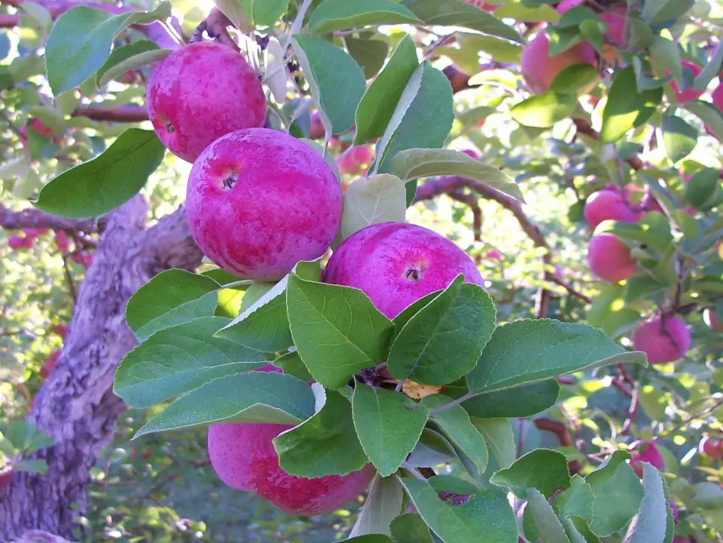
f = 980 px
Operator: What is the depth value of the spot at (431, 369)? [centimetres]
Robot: Around 44.8 cm
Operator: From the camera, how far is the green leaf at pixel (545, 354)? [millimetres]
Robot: Around 446 mm
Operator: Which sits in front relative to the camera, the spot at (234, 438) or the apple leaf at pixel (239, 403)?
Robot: The apple leaf at pixel (239, 403)
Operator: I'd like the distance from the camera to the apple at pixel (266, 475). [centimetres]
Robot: Around 50.1 cm
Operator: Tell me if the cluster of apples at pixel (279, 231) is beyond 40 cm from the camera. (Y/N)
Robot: Y
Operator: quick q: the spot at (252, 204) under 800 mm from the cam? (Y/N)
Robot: Y
